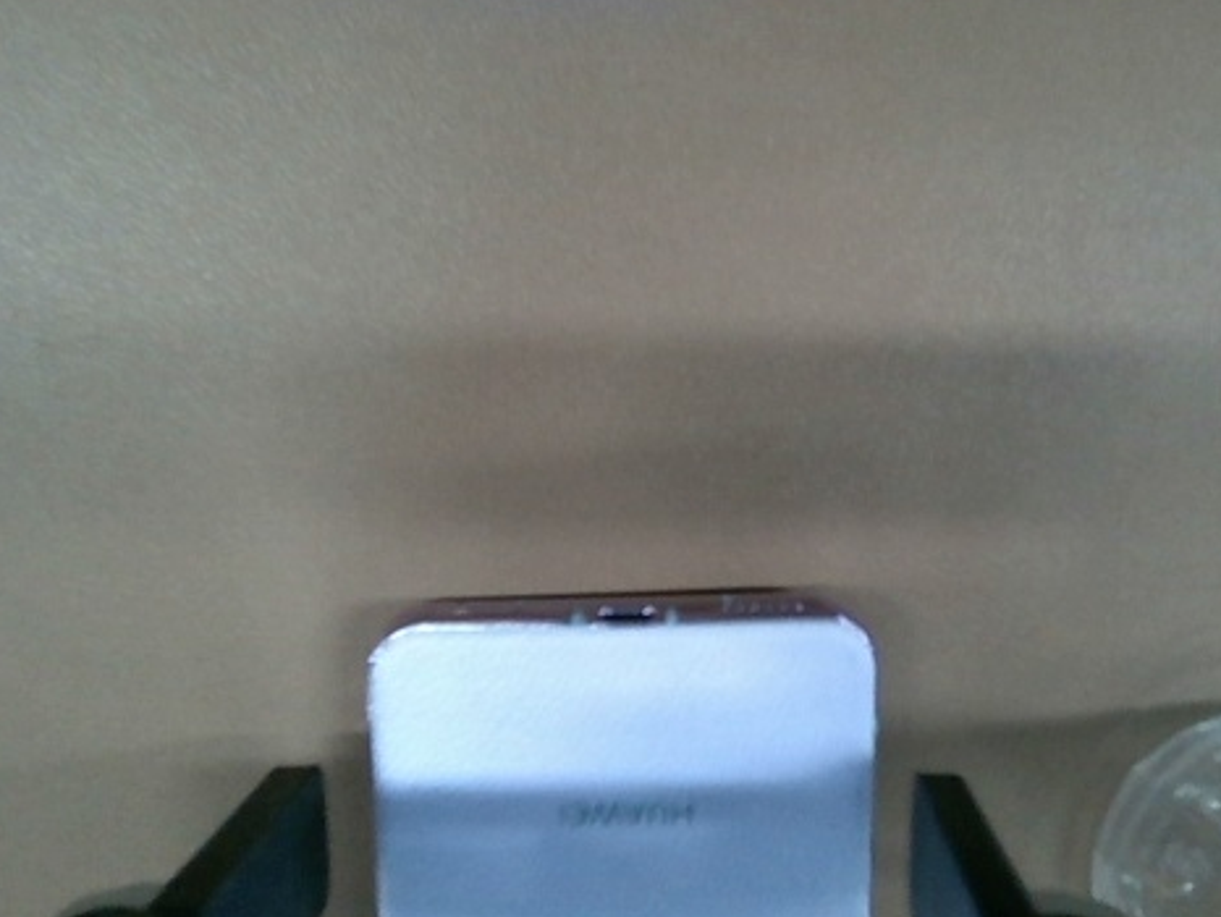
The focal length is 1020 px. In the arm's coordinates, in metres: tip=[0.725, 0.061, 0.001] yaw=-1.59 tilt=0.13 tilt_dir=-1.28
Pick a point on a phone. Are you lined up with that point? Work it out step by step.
Phone: pixel (627, 782)
Where the gripper would land: (628, 800)
Gap right in the picture ~ -0.001 m
Gap up in the picture ~ 0.008 m
Picture right, in the arm's axes = (cos(yaw), sin(yaw)) = (cos(-1.59), sin(-1.59)) = (-0.019, -1.000)
Picture up, in the arm's axes = (-sin(yaw), cos(yaw)) = (1.000, -0.019)
Move = gap right * picture right + gap up * picture up = -0.001 * (-0.019, -1.000) + 0.008 * (1.000, -0.019) = (0.008, 0.001) m
Target = tip + move = (0.725, 0.061) + (0.008, 0.001) = (0.733, 0.062) m
Distance to move = sqrt(0.008**2 + 0.001**2) = 0.008 m
Lined up (within 0.02 m)? 0.008 < 0.02, so yes
